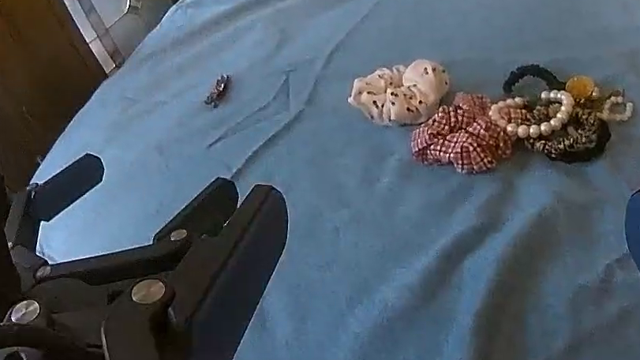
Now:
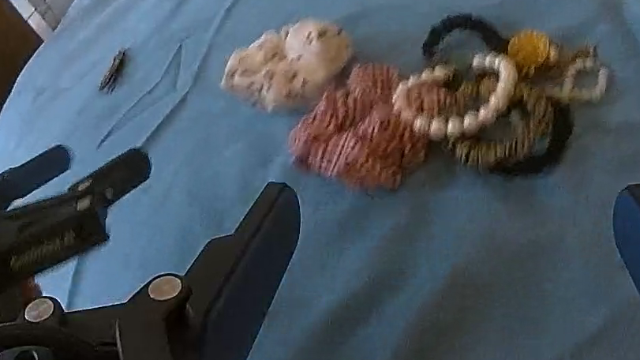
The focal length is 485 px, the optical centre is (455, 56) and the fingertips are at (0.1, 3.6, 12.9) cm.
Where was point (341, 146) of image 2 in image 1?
[456, 139]
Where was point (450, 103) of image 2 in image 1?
[529, 117]
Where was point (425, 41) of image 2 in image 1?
[506, 81]
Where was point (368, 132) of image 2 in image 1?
[475, 131]
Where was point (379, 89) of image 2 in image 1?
[478, 108]
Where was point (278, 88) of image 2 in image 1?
[401, 103]
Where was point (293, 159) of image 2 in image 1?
[414, 151]
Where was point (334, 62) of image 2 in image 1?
[439, 92]
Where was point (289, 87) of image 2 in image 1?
[409, 103]
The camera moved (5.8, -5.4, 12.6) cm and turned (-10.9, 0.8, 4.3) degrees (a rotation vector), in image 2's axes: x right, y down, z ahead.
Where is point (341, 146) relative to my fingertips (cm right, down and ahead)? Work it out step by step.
Same point in image 1: (456, 139)
Lens distortion: small
Without the rotation = (456, 139) rotated by (10.9, -0.8, -4.3) degrees = (452, 46)
Shift in x = 452 − 341 = 111 px
Pixels from centre = 452 − 455 = -3 px
Depth = (focal length × move right − pixels from centre × move ahead) / shift = (485 × 5.8 − (-3) × 12.6) / 111 = (2813 − (-37.8)) / 111 = 2850.8 / 111 = 25.7 cm
Right of the camera ≈ -6.2 cm
Down from the camera ≈ 4.9 cm
Offset = (right, down, depth) − fingertips = (-6.2, 4.9, 25.7) − (0.1, 3.6, 12.9) = (-6.3, 1.3, 12.8) cm
Between the fingers? no
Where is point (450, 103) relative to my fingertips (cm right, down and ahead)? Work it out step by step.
Same point in image 1: (529, 117)
Lens distortion: small
Without the rotation = (529, 117) rotated by (10.9, -0.8, -4.3) degrees = (523, 19)
Shift in y = 19 − 103 = -84 px
Pixels from centre = 19 − 56 = -37 px
Depth = (focal length × move down − pixels from centre × move ahead) / shift = (485 × (-5.4) − (-37) × 12.6) / (-84) = (-2619 − (-466.2)) / (-84) = -2152.8 / (-84) = 25.6 cm
Right of the camera = (x − centre x) × depth / focal length = (450 − 455) × 25.6 / 485 = -0.3 cm
Down from the camera = (y − centre y) × depth / focal length = (103 − 56) × 25.6 / 485 = 2.5 cm
Offset = (right, down, depth) − fingertips = (-0.3, 2.5, 25.6) − (0.1, 3.6, 12.9) = (-0.4, -1.1, 12.7) cm
Between the fingers? no
